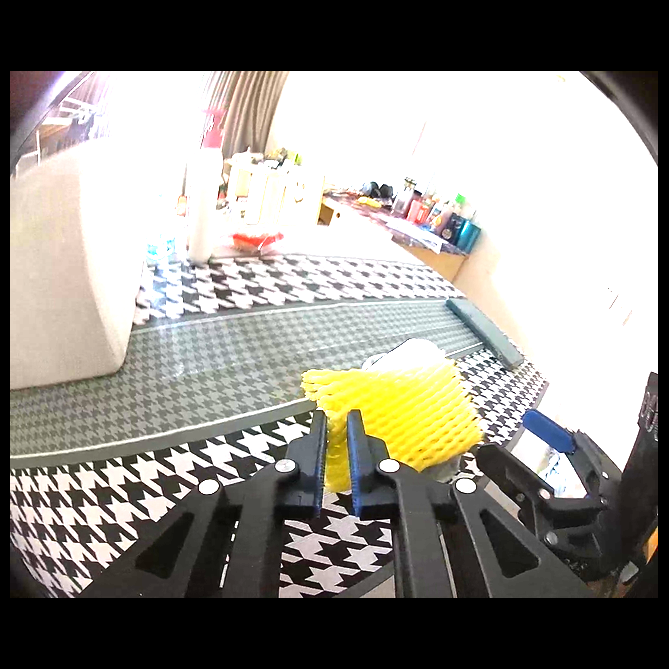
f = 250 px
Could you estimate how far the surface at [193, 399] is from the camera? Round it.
About 15 centimetres.
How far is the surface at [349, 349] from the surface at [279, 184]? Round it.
About 173 centimetres.
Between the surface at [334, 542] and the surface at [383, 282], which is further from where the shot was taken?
The surface at [383, 282].
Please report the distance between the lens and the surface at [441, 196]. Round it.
About 102 centimetres.
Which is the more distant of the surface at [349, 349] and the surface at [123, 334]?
The surface at [349, 349].
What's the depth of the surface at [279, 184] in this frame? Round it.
About 143 centimetres.
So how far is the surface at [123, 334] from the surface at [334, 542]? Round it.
About 21 centimetres.
